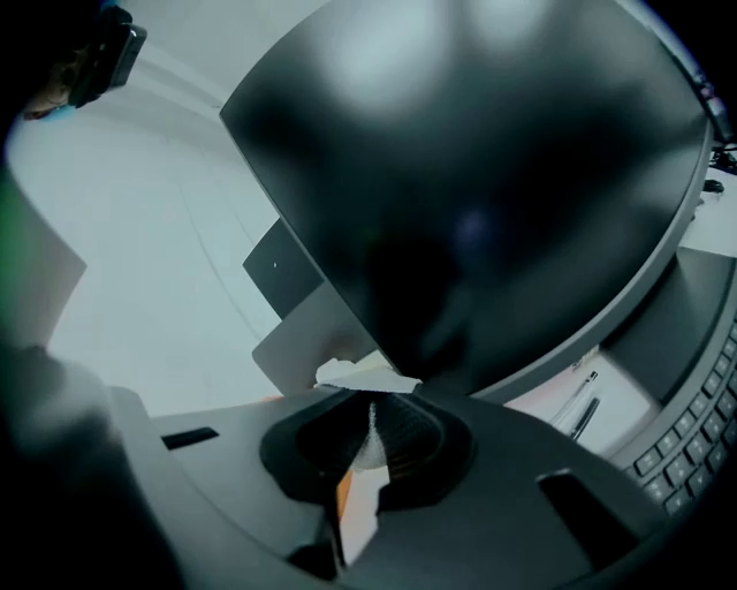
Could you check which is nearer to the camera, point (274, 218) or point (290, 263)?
point (290, 263)

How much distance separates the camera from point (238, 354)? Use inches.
19.8

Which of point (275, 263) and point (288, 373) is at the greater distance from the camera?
point (275, 263)

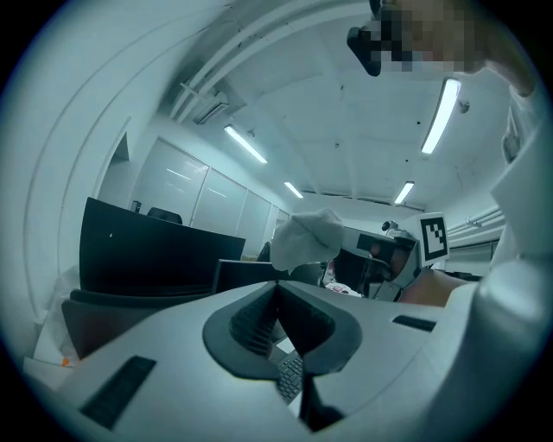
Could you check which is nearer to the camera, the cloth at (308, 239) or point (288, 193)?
cloth at (308, 239)

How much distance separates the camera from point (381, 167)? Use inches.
107.3

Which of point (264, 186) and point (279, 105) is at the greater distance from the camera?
point (264, 186)

